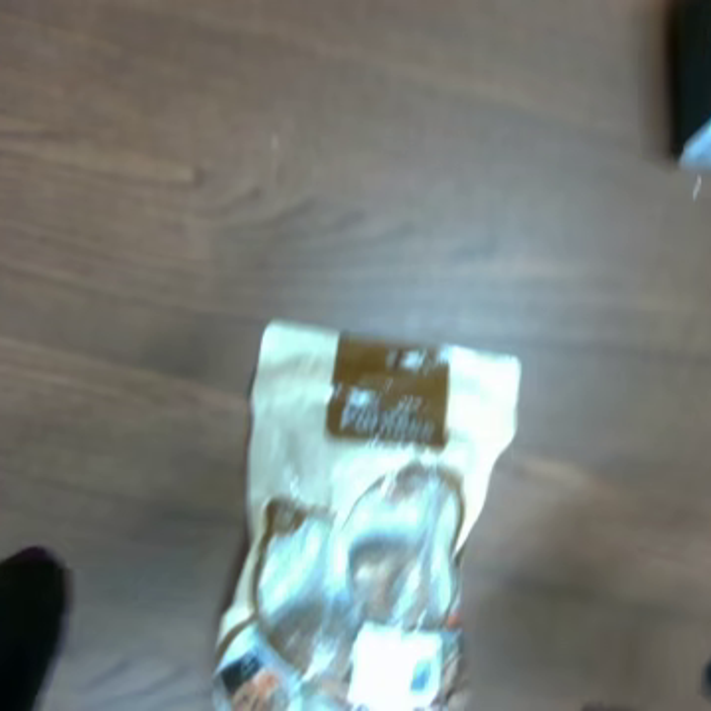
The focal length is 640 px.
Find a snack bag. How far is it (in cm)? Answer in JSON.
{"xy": [382, 415], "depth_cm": 37.1}
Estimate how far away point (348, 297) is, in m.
0.387
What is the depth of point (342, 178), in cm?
38.8
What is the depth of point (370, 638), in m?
0.357
